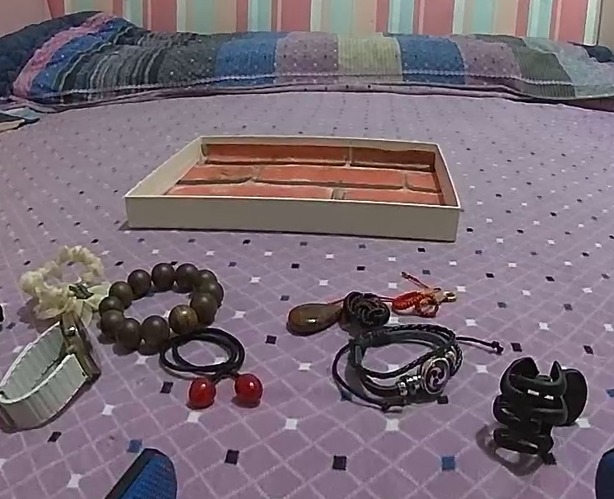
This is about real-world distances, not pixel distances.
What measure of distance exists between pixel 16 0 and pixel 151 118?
1.254 metres

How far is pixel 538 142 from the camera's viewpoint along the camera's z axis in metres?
0.824

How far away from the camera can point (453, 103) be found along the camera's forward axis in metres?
1.143

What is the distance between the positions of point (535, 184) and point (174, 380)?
0.525 metres

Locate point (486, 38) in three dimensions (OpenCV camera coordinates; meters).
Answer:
(0.547, -0.695, 1.468)

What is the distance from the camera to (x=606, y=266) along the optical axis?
405 mm

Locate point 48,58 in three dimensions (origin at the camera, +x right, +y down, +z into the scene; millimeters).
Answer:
(-848, -631, 1420)

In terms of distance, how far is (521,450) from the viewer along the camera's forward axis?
0.216 m

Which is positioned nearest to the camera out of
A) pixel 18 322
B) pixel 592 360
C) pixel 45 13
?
pixel 592 360

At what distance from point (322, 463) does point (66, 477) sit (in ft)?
0.445

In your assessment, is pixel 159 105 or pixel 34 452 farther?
pixel 159 105

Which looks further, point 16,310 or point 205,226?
point 205,226

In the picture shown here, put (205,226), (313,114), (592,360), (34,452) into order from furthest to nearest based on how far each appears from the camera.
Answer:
1. (313,114)
2. (205,226)
3. (592,360)
4. (34,452)

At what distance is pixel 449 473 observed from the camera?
8.58 inches

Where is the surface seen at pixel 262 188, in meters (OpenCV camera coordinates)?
(-0.054, -0.073, 0.599)

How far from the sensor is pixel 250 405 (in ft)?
0.884

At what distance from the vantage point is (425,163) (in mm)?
672

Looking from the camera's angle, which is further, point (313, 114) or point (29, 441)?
point (313, 114)

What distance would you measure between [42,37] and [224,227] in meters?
1.520

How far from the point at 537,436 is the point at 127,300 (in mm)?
292

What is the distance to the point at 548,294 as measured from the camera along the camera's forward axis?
367 millimetres

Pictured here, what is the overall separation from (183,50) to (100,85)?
0.255 meters

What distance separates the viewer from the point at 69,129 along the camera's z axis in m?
1.019
